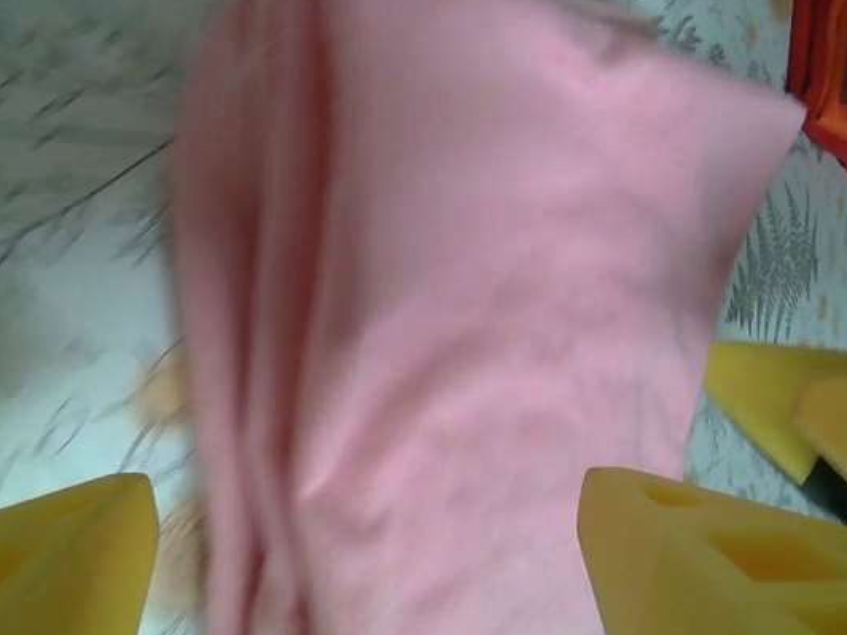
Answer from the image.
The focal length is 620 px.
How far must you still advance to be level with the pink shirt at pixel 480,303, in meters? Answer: 0.053 meters
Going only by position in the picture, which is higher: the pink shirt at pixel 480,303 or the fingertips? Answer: the pink shirt at pixel 480,303
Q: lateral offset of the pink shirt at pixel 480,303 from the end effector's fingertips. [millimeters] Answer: right by 26 millimeters
